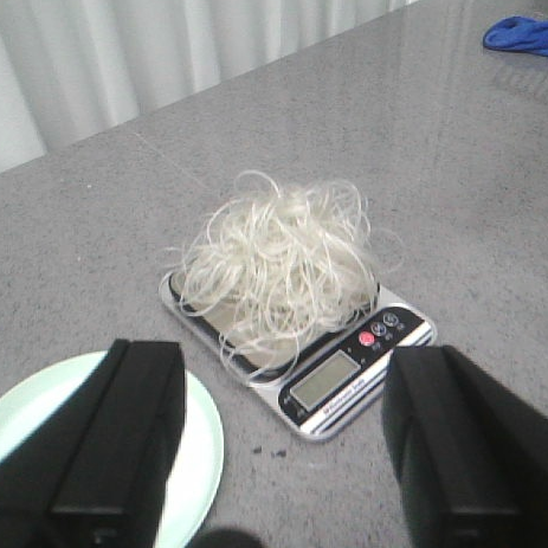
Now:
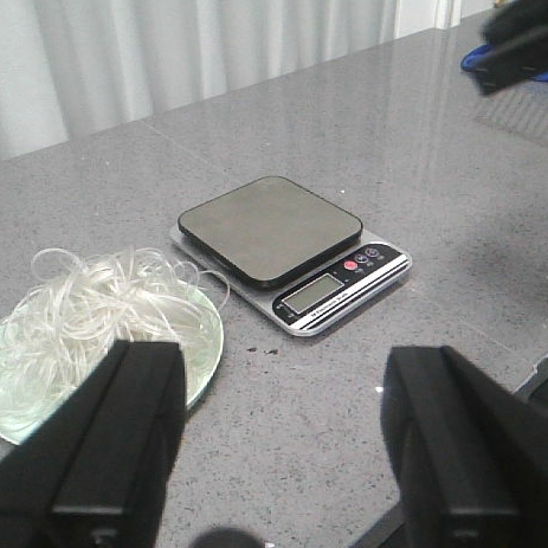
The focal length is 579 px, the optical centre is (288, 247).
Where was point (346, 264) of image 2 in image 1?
[361, 337]
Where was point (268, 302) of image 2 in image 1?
[273, 393]
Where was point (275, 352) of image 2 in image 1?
[283, 453]
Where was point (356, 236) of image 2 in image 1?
[372, 296]
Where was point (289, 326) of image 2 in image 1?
[299, 428]
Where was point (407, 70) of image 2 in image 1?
[422, 49]
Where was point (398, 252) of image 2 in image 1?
[420, 319]
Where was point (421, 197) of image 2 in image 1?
[443, 229]
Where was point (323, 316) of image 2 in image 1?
[338, 413]
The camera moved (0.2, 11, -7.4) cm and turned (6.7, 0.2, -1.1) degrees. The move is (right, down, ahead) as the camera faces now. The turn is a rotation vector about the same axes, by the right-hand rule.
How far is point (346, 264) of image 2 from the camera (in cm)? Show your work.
In image 1: (361, 337)
Lens distortion: small
With the camera's turn undone = (361, 337) rotated by (-6.7, -0.2, 1.1) degrees = (358, 409)
Parallax in y = 409 − 264 = 145 px
Pixels from centre = 409 − 247 = 162 px
Depth = (focal length × move down − pixels from centre × move ahead) / parallax = (579 × 11 − 162 × (-7.4)) / 145 = (6369 − (-1198.8)) / 145 = 7567.8 / 145 = 52.2 cm
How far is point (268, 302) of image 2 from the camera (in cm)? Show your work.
In image 1: (273, 393)
Lens distortion: small
With the camera's turn undone = (273, 393) rotated by (-6.7, -0.2, 1.1) degrees = (267, 467)
Parallax in y = 467 − 302 = 165 px
Pixels from centre = 467 − 247 = 220 px
Depth = (focal length × move down − pixels from centre × move ahead) / parallax = (579 × 11 − 220 × (-7.4)) / 165 = (6369 − (-1628)) / 165 = 7997 / 165 = 48.5 cm
